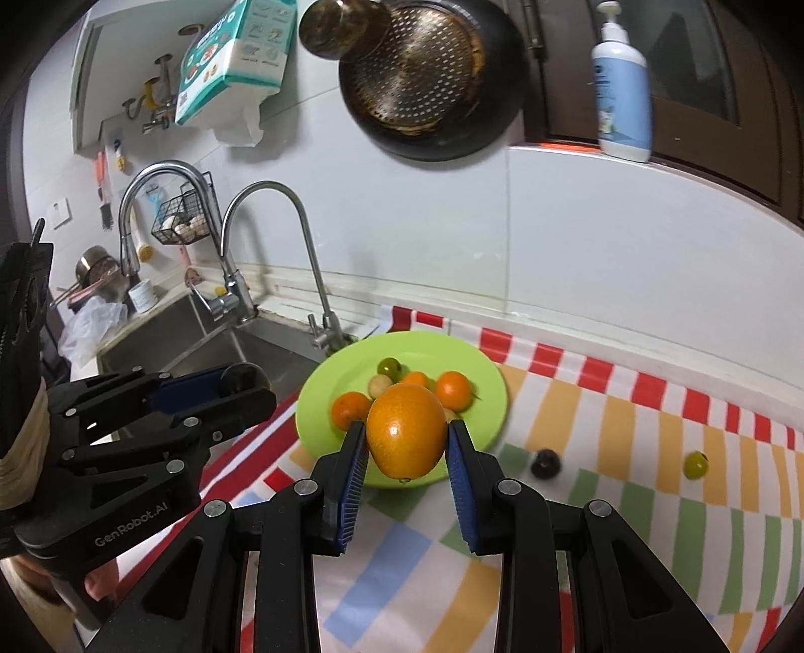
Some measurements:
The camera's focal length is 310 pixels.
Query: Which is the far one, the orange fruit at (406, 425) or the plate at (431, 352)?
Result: The plate.
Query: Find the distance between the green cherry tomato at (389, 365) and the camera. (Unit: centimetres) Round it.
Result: 34 cm.
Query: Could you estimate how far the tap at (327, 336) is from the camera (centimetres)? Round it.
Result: 42 cm.
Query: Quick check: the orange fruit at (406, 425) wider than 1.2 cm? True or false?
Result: True.
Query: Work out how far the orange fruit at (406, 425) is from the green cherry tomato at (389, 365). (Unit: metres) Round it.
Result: 0.24 m.
